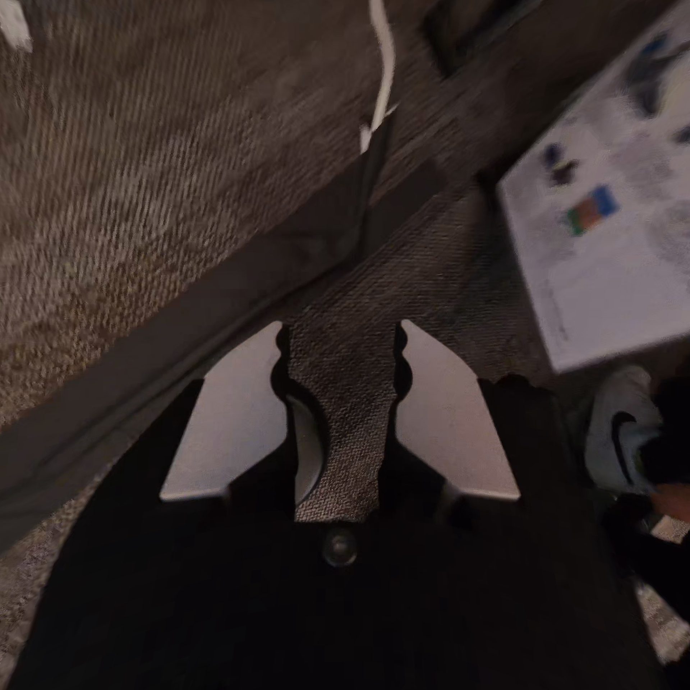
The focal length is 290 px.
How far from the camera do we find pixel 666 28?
0.247 meters

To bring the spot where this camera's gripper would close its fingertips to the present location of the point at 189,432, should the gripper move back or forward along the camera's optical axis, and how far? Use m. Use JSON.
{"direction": "back", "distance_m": 0.070}

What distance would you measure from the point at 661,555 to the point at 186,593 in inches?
35.14

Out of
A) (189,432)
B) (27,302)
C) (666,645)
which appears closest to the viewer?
(189,432)

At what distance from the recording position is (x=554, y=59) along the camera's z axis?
44.9 cm

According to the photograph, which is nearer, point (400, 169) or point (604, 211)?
point (604, 211)

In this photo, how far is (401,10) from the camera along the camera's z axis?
372 millimetres

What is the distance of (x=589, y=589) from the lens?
4.7 cm

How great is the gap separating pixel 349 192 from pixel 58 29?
1.069 feet

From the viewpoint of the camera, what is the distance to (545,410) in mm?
483

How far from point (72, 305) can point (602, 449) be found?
85.7 centimetres

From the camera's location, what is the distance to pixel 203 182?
0.346 meters

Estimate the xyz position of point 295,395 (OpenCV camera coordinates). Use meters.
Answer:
(-0.071, 0.072, 0.418)

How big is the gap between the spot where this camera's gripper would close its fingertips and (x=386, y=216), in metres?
0.334

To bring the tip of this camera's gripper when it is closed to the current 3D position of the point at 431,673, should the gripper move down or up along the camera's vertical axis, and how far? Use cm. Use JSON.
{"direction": "down", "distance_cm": 5.2}

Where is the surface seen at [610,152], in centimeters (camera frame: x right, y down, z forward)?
(24.8, -18.0, 27.1)

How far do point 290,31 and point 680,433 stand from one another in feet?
2.682

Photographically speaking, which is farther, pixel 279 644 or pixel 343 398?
pixel 343 398

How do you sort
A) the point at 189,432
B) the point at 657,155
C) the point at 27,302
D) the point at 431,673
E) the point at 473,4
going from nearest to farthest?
the point at 431,673
the point at 189,432
the point at 657,155
the point at 27,302
the point at 473,4

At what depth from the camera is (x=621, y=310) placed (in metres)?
0.240

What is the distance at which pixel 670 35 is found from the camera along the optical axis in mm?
243

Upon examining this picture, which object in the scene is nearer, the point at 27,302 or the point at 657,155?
the point at 657,155

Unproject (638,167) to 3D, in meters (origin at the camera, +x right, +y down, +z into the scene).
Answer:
(0.252, -0.153, 0.249)

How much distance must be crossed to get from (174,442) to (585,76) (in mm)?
747

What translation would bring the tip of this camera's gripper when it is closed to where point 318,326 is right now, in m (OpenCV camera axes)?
(-0.037, -0.017, 0.276)

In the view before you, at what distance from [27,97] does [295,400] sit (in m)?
0.426

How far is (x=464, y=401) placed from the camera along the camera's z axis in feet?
0.273
